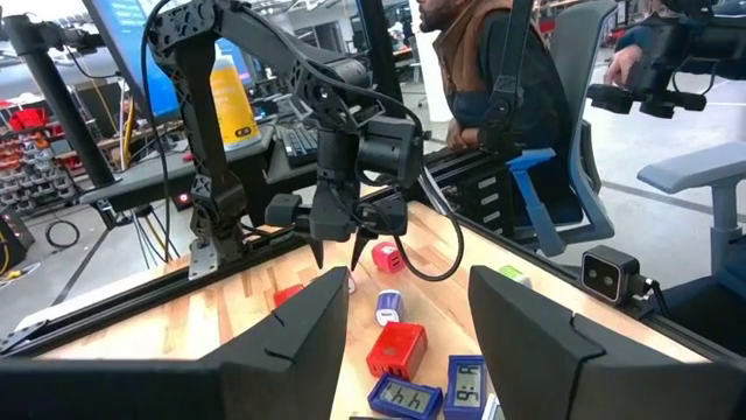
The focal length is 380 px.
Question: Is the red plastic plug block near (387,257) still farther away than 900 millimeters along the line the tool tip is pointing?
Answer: Nope.

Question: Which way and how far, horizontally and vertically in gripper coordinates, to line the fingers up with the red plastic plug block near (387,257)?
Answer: Right 5 millimeters, down 192 millimeters.

